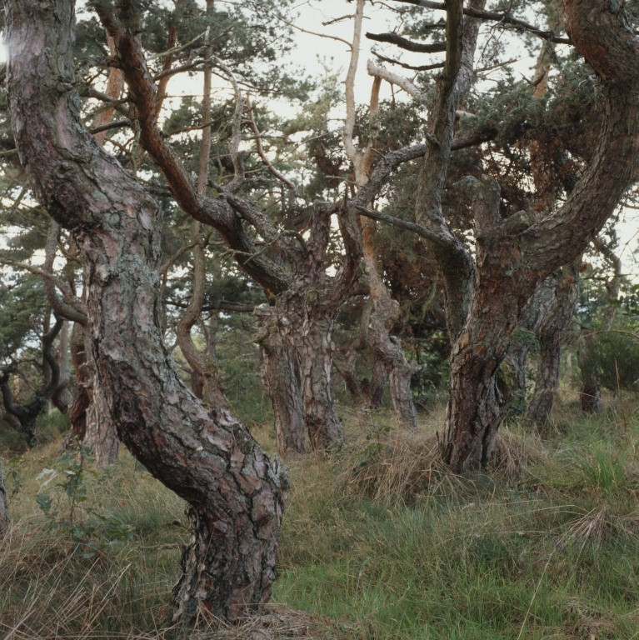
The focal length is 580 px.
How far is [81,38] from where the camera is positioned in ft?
27.1

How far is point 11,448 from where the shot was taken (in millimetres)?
16141

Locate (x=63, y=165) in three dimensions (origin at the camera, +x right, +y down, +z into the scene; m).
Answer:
(-1.15, -0.69, 2.59)

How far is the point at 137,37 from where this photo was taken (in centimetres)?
439

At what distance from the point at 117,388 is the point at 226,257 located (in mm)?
5568

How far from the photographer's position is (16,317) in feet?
56.5

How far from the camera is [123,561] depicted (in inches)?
136

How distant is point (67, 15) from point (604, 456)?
4.47 metres

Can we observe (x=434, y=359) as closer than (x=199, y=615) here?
No

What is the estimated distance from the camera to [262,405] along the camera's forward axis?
14281 millimetres

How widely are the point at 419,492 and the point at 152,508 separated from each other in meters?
2.34

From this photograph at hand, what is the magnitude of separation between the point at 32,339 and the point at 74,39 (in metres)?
18.3

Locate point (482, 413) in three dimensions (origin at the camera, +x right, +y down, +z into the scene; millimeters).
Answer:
(1441, 827, 5109)

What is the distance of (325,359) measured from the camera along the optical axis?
766 cm

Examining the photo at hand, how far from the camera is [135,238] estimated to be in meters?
2.67

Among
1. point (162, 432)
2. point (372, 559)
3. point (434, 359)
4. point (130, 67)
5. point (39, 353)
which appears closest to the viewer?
point (162, 432)

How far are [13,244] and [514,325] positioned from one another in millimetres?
15808

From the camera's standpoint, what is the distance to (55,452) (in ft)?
43.7

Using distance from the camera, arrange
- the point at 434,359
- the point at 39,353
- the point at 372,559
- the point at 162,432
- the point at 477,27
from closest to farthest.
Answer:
the point at 162,432, the point at 372,559, the point at 477,27, the point at 434,359, the point at 39,353

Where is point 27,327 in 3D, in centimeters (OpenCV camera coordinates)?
(-879, 21, 1741)

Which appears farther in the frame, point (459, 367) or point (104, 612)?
point (459, 367)

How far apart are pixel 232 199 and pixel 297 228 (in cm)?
796

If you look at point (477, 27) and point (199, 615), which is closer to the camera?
point (199, 615)
